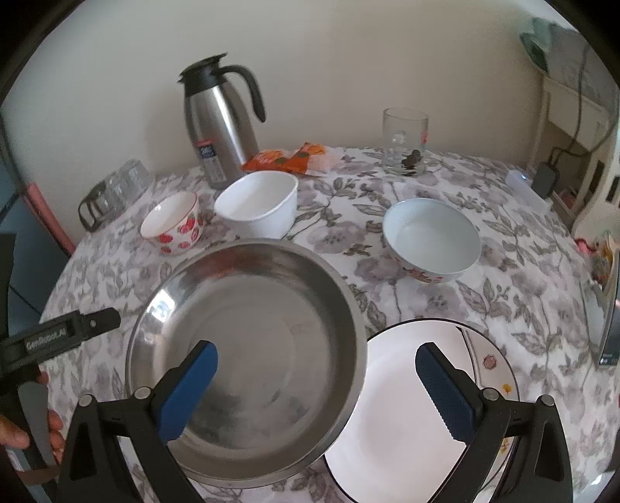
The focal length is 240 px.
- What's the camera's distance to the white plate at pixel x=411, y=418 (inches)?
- around 6.7 inches
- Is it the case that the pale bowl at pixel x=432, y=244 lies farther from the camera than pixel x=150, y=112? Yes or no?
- no
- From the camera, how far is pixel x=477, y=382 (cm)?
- around 17.2 centimeters
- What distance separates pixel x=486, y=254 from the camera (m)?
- around 0.261 meters
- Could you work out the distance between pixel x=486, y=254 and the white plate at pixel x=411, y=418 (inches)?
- around 9.1 inches
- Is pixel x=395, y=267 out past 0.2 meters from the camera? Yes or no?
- yes
